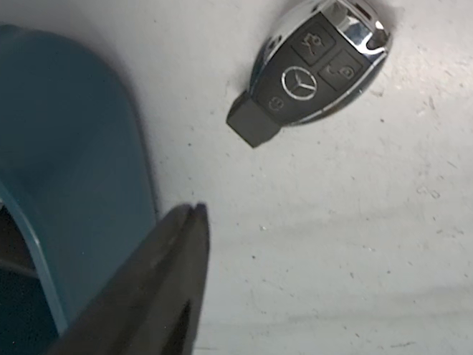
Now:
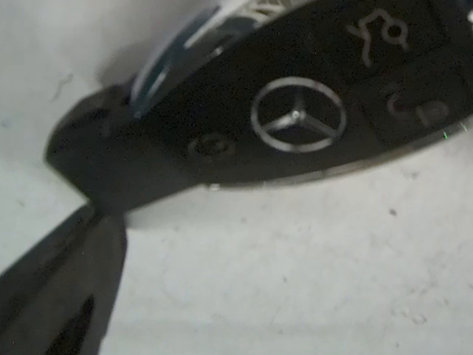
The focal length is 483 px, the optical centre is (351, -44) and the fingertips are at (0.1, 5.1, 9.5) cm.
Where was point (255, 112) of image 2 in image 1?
[284, 84]
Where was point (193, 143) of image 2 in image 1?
[269, 103]
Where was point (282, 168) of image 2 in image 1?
[304, 109]
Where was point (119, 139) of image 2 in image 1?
[244, 107]
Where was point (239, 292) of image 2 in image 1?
[335, 191]
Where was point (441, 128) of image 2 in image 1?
[359, 77]
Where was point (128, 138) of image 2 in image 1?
[247, 105]
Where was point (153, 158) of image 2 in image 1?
[259, 114]
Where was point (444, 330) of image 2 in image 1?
[455, 202]
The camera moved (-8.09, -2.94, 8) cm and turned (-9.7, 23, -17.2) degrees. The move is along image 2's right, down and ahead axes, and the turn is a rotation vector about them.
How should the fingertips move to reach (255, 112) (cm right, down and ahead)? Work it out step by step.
In image 1: (284, 84)
Lens distortion: small
Corrected for the turn = (284, 84) rotated by (9.7, -23, 17.2) degrees = (40, -47)
Shift in x = 40 − 255 = -215 px
Pixels from centre = 40 − 351 = -311 px
Depth = (focal length × move right − pixels from centre × move ahead) ÷ shift = (483 × (-8.09) − (-311) × 8) ÷ (-215) = (-3907.47 − (-2488)) ÷ (-215) = -1419.47 ÷ (-215) = 6.6 cm
Right of the camera = (x − centre x) × depth ÷ focal length = (255 − 351) × 6.6 ÷ 483 = -1.3 cm
Down from the camera = (y − centre y) × depth ÷ focal length = (112 − (-44)) × 6.6 ÷ 483 = 2.1 cm
From the fingertips = (right, down, depth) − fingertips = (-1.3, 2.1, 6.6) − (0.1, 5.1, 9.5) = (-1.4, -3.0, -2.9) cm
If I closed now, would that point be between the fingertips? no
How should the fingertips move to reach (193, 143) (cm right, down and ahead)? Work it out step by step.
In image 1: (269, 103)
Lens distortion: small
Corrected for the turn = (269, 103) rotated by (9.7, -23, 17.2) degrees = (15, -31)
Shift in x = 15 − 193 = -178 px
Pixels from centre = 15 − 351 = -336 px
Depth = (focal length × move right − pixels from centre × move ahead) ÷ shift = (483 × (-8.09) − (-336) × 8) ÷ (-178) = (-3907.47 − (-2688)) ÷ (-178) = -1219.47 ÷ (-178) = 6.9 cm
Right of the camera ≈ -2.2 cm
Down from the camera ≈ 2.5 cm
From the fingertips = (right, down, depth) − fingertips = (-2.2, 2.5, 6.9) − (0.1, 5.1, 9.5) = (-2.3, -2.6, -2.6) cm
If I closed now, would that point be between the fingertips? no
